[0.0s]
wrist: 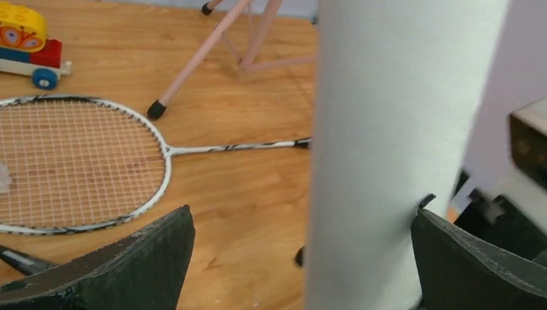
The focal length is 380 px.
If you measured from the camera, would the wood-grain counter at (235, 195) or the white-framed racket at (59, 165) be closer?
the white-framed racket
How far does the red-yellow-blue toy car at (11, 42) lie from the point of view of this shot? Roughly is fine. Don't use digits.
four hundred seventy-two millimetres
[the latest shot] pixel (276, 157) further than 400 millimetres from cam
yes
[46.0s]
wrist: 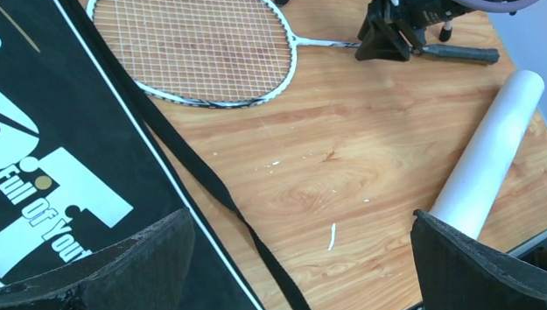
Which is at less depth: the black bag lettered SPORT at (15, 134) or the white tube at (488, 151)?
the black bag lettered SPORT
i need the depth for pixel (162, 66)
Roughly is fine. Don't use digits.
four hundred thirty-three millimetres
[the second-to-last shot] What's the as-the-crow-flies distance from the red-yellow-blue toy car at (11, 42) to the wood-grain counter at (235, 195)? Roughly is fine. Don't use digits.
three hundred twenty-one millimetres
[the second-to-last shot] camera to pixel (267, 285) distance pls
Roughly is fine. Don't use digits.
four hundred sixty-six millimetres
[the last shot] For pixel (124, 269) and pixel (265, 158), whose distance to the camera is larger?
pixel (265, 158)
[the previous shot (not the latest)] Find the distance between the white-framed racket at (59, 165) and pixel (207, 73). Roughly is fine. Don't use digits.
two hundred ninety-four millimetres
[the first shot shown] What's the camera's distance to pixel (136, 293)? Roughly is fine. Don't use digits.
one hundred millimetres
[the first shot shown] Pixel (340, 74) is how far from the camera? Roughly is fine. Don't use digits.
one hundred twenty-seven millimetres
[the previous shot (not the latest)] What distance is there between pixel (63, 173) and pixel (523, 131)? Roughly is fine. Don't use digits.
four hundred sixty millimetres
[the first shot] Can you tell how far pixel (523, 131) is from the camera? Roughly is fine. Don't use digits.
one hundred ninety-two millimetres
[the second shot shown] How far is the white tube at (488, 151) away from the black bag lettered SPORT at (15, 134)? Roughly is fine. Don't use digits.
five hundred fifty-two millimetres
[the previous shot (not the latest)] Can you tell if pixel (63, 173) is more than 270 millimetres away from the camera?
yes
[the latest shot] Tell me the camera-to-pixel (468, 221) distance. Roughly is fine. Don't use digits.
four hundred thirty-four millimetres
